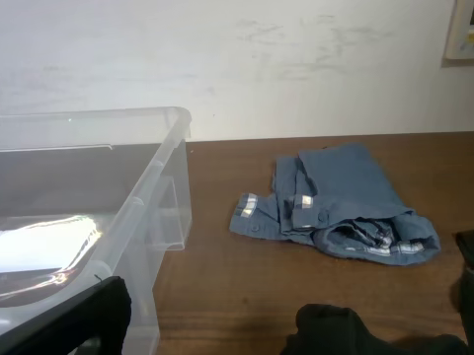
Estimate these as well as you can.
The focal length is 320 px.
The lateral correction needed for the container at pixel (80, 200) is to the left.
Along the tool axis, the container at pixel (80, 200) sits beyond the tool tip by 27.9 centimetres.
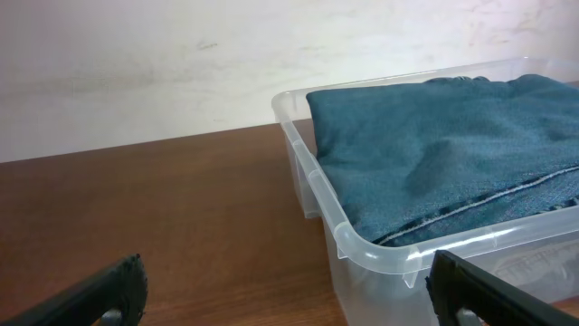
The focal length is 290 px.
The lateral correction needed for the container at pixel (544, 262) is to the right.
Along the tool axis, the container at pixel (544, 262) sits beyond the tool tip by 7.9 centimetres.
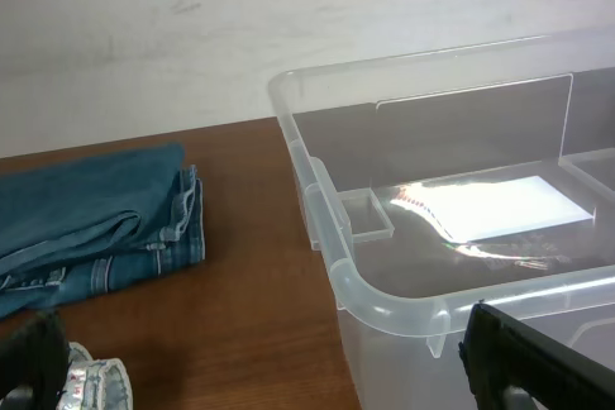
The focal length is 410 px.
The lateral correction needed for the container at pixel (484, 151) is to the right.
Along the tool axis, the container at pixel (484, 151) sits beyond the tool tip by 32.2 centimetres.
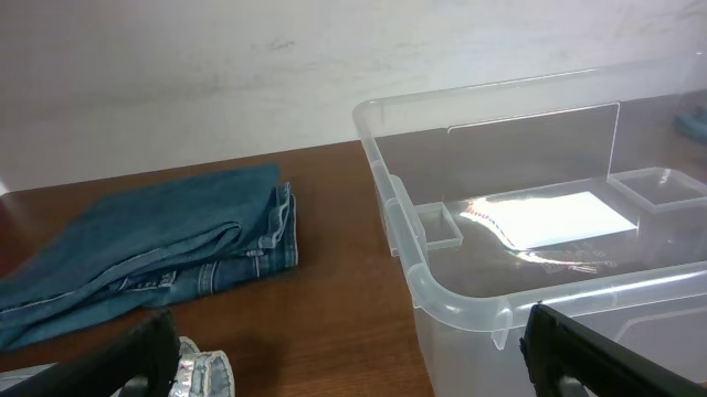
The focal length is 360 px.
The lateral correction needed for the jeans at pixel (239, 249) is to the left.
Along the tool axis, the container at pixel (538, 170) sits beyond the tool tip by 32.3 centimetres.
